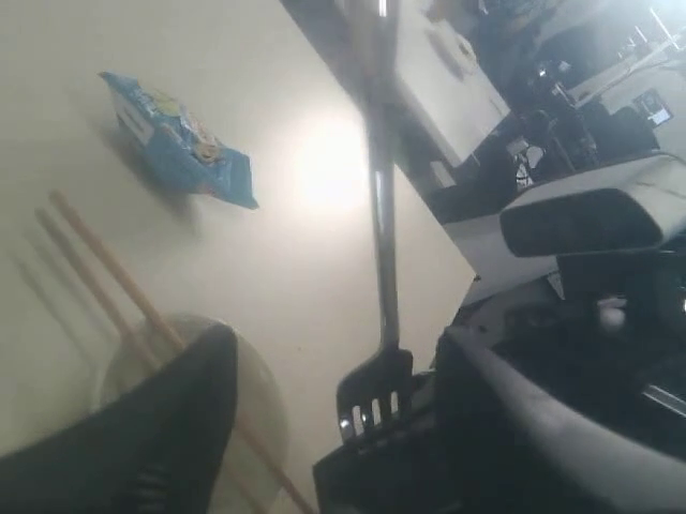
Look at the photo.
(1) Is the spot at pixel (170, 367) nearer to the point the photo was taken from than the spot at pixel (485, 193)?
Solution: Yes.
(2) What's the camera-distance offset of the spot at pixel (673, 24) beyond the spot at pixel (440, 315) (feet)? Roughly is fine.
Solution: 7
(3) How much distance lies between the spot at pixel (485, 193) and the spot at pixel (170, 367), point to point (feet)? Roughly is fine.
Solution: 5
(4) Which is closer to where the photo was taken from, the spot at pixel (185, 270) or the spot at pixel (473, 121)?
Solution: spot at pixel (185, 270)
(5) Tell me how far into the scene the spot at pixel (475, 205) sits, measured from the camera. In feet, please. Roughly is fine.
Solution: 5
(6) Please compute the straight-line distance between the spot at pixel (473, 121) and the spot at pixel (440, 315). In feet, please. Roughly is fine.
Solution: 3
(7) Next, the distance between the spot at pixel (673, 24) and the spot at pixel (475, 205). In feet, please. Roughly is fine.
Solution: 7
